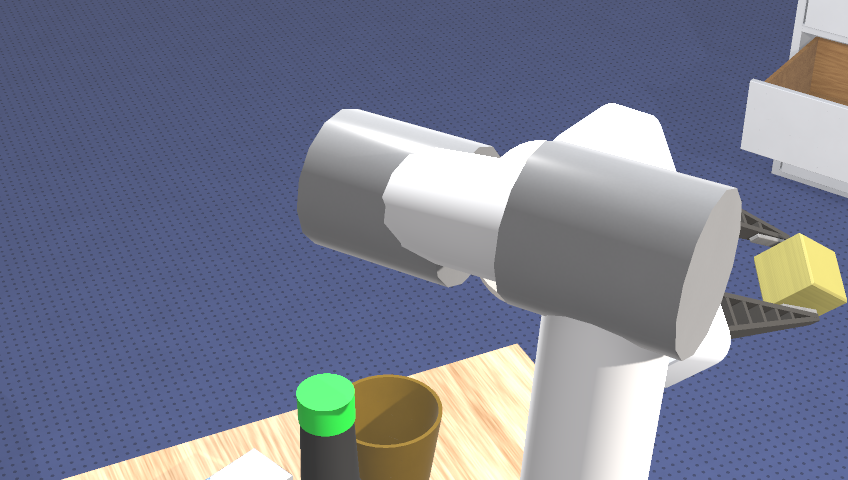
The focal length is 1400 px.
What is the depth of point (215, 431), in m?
2.24
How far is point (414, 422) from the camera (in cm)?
108.0
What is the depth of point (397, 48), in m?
3.40
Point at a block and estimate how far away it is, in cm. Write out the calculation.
Location: (800, 275)
Opposite edges: (760, 286), (838, 267)
Size in pixels = sqrt((838 - 760)^2 + (286 - 267)^2) = 80 px
True size: about 4.1 cm
Depth = focal length * true size / size in pixels = 1400 * 4.1 / 80 = 71.7 cm
